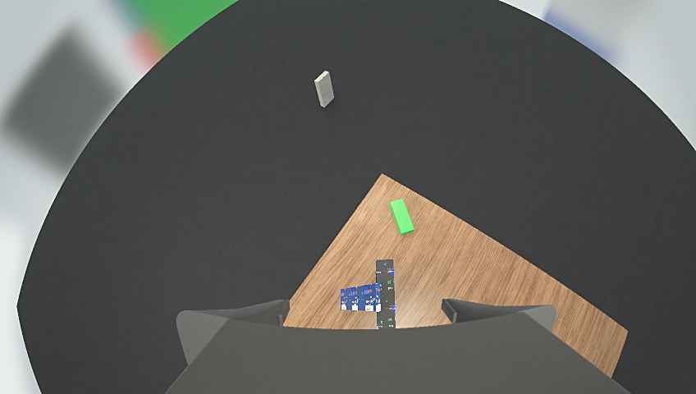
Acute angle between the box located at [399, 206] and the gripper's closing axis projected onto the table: 74 deg
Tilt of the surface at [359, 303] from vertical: 25 deg
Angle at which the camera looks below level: 66 deg
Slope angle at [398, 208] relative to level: 1 deg
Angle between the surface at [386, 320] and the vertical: 90 deg
